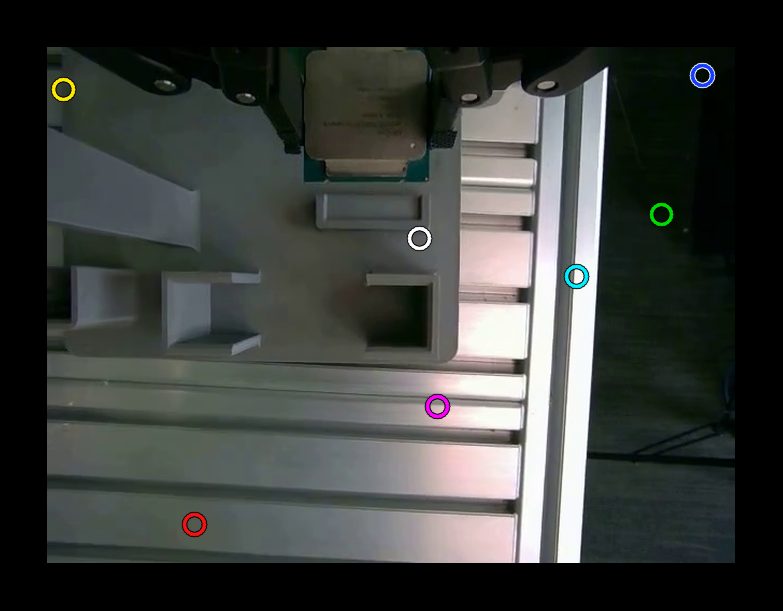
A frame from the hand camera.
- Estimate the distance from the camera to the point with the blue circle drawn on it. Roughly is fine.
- 1.06 meters
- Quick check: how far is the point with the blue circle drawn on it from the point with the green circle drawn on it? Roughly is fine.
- 0.36 meters
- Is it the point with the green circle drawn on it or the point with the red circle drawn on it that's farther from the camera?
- The point with the green circle drawn on it
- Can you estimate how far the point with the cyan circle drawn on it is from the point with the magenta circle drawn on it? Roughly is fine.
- 0.11 meters
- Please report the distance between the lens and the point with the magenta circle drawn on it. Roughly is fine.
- 0.24 meters
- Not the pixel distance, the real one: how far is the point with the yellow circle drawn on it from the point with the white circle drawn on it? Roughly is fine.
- 0.21 meters
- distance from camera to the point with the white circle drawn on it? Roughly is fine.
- 0.23 meters
